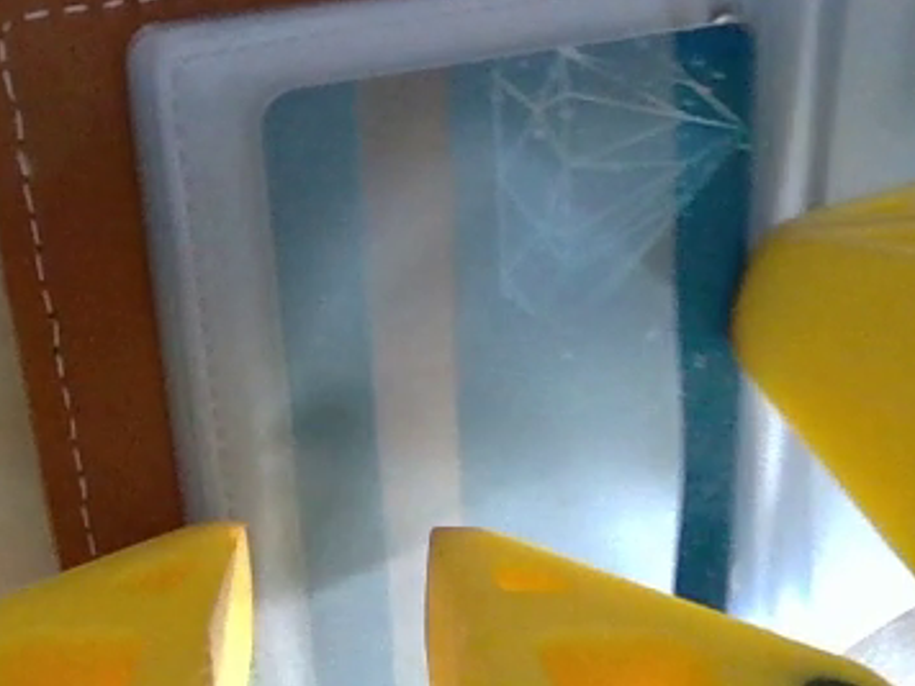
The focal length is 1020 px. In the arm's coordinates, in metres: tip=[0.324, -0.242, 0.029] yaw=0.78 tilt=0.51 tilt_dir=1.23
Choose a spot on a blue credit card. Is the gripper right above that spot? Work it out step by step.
Blue credit card: pixel (553, 327)
Going straight down, the gripper lands at: (312, 545)
Error right in the picture ≈ 0.027 m
Error up in the picture ≈ 0.019 m
Picture right, in the arm's axes = (cos(yaw), sin(yaw)) = (cos(0.78), sin(0.78)) = (0.711, 0.703)
Picture up, in the arm's axes = (-sin(yaw), cos(yaw)) = (-0.703, 0.711)
Move = error right × picture right + error up × picture up = 0.027 × (0.711, 0.703) + 0.019 × (-0.703, 0.711) = (0.006, 0.032) m
New position = tip + move = (0.324, -0.242) + (0.006, 0.032) = (0.330, -0.210) m
Distance to move = √(0.006² + 0.032²) = 0.033 m
Lined up (within 0.02 m)? 0.033 ≥ 0.02, so no
